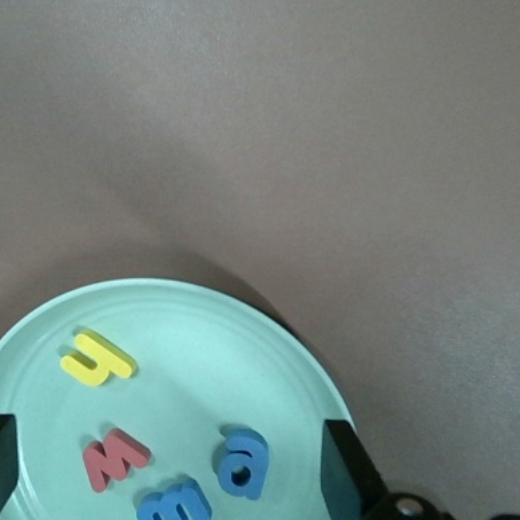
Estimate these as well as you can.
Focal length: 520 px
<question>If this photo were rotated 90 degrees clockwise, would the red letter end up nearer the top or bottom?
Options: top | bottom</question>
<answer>top</answer>
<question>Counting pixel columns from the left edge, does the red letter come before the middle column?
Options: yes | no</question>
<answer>yes</answer>
